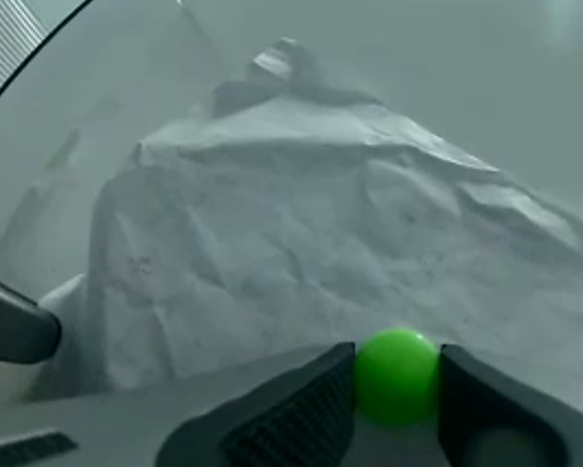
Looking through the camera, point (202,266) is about 14.7 cm away.
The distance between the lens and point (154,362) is 13.8 cm.
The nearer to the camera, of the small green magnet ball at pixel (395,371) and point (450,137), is the small green magnet ball at pixel (395,371).
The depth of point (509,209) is 10.9 cm.
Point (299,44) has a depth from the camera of 19.7 cm.
